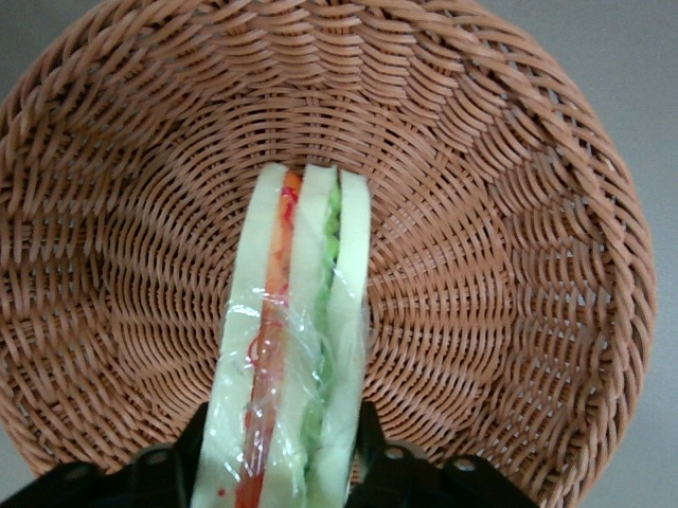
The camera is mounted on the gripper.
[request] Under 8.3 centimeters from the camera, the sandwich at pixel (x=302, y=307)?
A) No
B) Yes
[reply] A
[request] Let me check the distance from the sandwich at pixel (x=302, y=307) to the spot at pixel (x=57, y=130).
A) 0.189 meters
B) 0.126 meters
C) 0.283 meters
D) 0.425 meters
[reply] B
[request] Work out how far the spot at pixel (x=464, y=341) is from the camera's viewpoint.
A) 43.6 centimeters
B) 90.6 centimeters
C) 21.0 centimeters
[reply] C
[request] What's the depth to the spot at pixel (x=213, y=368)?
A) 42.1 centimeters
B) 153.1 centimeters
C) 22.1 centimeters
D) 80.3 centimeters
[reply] C
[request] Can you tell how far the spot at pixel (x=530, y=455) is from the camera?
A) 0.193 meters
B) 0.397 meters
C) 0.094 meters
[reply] A
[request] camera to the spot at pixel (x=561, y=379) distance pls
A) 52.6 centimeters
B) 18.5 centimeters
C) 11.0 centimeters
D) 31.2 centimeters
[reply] B
